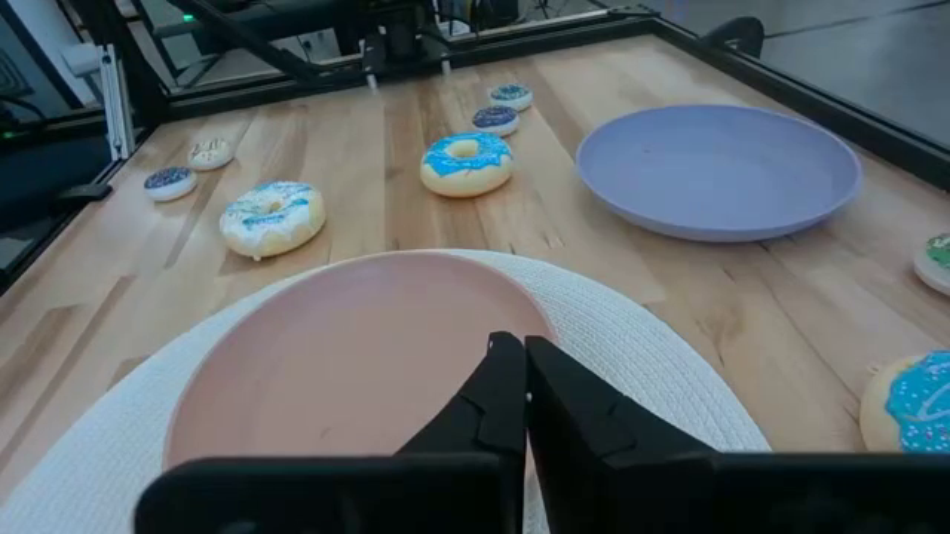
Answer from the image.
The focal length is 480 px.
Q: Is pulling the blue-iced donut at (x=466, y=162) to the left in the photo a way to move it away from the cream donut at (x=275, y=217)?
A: no
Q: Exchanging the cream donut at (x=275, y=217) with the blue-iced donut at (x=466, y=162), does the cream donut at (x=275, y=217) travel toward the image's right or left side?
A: right
